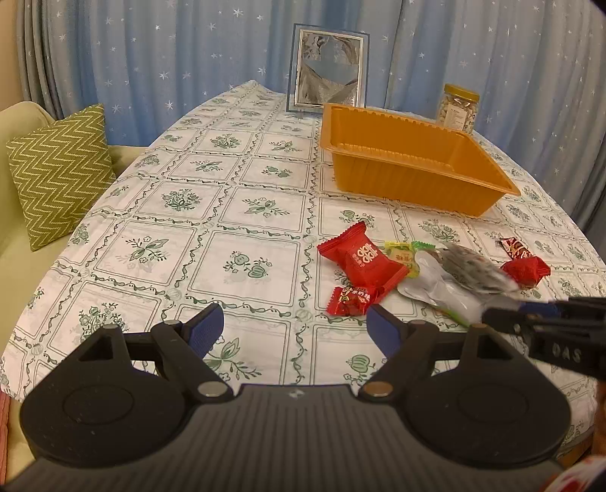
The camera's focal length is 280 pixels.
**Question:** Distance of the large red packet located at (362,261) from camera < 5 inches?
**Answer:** no

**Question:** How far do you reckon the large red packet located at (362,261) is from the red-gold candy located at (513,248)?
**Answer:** 8.8 inches

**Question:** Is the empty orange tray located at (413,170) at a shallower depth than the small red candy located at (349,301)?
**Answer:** no

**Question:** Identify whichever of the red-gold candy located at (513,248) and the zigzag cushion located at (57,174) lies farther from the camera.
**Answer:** the zigzag cushion

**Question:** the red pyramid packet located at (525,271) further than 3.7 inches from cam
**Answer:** yes

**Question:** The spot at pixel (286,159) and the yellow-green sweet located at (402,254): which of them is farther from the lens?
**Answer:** the spot at pixel (286,159)

